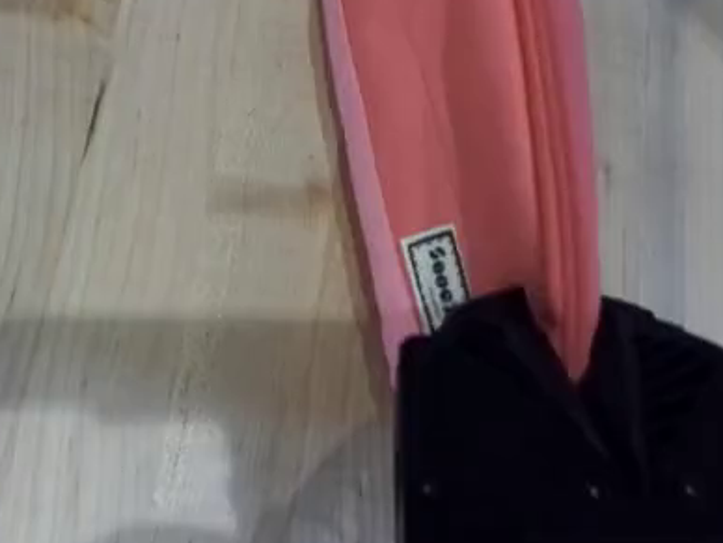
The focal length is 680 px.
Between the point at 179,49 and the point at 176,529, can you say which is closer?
the point at 176,529

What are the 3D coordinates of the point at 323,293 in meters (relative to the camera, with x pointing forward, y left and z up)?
(0.256, 0.014, -0.008)

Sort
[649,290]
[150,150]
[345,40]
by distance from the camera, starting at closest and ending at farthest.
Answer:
[345,40] → [150,150] → [649,290]

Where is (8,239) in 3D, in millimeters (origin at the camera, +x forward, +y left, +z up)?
(235, 120, 11)

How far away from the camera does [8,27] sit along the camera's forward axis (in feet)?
0.82

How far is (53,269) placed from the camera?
9.30 inches

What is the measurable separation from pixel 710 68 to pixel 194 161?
0.25 m

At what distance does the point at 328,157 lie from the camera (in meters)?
0.27

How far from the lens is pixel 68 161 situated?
244 millimetres

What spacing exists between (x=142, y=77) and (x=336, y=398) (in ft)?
0.46

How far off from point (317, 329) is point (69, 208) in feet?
0.32

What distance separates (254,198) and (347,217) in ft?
0.12

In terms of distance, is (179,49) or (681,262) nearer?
(179,49)

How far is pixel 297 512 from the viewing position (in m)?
0.24

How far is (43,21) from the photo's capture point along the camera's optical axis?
0.25 metres

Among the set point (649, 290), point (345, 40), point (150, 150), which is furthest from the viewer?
point (649, 290)

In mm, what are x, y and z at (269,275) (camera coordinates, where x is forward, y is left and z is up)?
(253, 34, -1)

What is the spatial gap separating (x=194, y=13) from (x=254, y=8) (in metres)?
0.02

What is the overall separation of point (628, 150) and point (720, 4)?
0.10m

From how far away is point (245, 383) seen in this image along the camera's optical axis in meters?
0.24

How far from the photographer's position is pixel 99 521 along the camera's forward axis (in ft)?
0.73

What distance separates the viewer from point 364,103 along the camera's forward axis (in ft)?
0.73

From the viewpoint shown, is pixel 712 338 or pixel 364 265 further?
pixel 712 338
